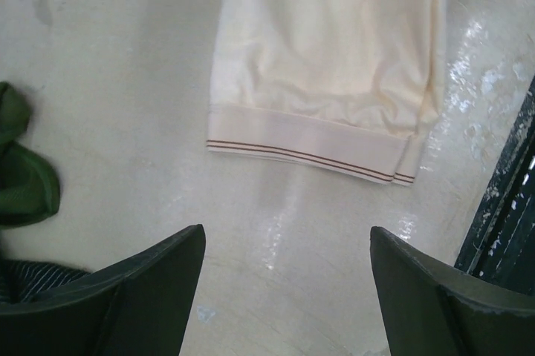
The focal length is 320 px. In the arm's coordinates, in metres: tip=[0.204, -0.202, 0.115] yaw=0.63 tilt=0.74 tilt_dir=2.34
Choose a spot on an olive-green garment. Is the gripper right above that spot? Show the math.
Olive-green garment: pixel (21, 183)
Going straight down, the gripper lands at: (308, 196)
Error right in the image ≈ -0.223 m
Error up in the image ≈ 0.008 m
Image right, in the arm's axes = (cos(yaw), sin(yaw)) = (cos(0.63), sin(0.63)) = (0.808, 0.589)
Image up, in the arm's axes = (-sin(yaw), cos(yaw)) = (-0.589, 0.808)
Move = error right × image right + error up × image up = -0.223 × (0.808, 0.589) + 0.008 × (-0.589, 0.808) = (-0.185, -0.125) m
Goal = tip + move = (0.204, -0.202) + (-0.185, -0.125) = (0.019, -0.327) m
Distance to move = √((-0.185)² + (-0.125)²) = 0.223 m
Lined up (within 0.02 m)? 0.223 ≥ 0.02, so no
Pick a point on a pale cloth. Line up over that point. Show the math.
Pale cloth: pixel (327, 79)
Going straight down, the gripper lands at: (308, 196)
Error right in the image ≈ 0.013 m
Error up in the image ≈ 0.089 m
Image right, in the arm's axes = (cos(yaw), sin(yaw)) = (cos(0.63), sin(0.63)) = (0.808, 0.589)
Image up, in the arm's axes = (-sin(yaw), cos(yaw)) = (-0.589, 0.808)
Move = error right × image right + error up × image up = 0.013 × (0.808, 0.589) + 0.089 × (-0.589, 0.808) = (-0.042, 0.080) m
Goal = tip + move = (0.204, -0.202) + (-0.042, 0.080) = (0.162, -0.122) m
Distance to move = √((-0.042)² + 0.080²) = 0.090 m
Lined up before moving (within 0.02 m)? 0.090 ≥ 0.02, so no
